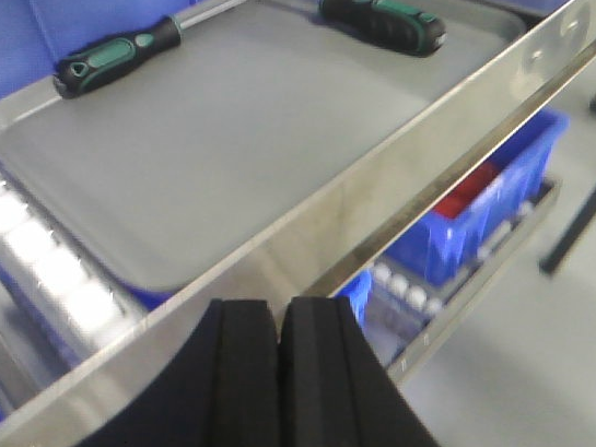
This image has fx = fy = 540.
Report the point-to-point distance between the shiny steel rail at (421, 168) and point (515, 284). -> 124.0 cm
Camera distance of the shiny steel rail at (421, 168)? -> 34.9 cm
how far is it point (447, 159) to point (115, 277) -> 22.9 cm
